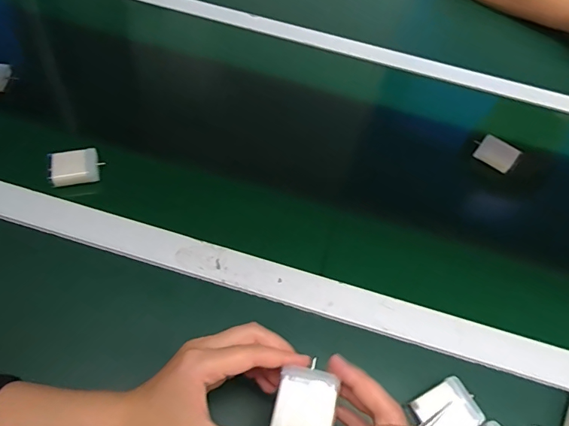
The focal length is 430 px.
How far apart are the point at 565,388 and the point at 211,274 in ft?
1.142

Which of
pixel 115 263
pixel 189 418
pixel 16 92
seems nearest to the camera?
pixel 189 418

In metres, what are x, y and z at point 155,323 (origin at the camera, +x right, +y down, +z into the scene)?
(-0.135, 0.115, 0.444)

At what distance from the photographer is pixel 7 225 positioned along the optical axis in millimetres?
446

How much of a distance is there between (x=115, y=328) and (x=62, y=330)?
0.191ft

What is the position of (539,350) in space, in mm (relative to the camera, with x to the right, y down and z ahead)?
(260, 141, 453)

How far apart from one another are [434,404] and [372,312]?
0.322 feet

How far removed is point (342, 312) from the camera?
0.430 metres

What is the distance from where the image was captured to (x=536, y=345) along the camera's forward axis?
0.456 meters

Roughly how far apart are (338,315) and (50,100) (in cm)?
110.7

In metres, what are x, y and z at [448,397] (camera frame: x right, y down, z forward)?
(0.141, 0.159, 0.378)

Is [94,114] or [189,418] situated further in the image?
[94,114]

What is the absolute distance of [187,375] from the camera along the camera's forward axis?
0.952ft

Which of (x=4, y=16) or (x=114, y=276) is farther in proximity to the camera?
(x=4, y=16)

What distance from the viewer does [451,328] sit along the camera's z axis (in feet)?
1.482

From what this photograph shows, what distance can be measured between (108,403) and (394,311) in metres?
0.282

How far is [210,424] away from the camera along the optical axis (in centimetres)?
28.6

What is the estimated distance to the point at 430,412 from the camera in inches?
14.58

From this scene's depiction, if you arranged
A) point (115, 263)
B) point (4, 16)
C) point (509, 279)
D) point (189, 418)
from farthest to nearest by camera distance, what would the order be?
point (509, 279)
point (4, 16)
point (115, 263)
point (189, 418)

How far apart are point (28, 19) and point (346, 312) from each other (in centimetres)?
84.0

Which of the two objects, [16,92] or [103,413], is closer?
[103,413]

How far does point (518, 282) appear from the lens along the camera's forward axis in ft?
4.366

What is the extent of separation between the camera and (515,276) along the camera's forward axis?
132.9 cm
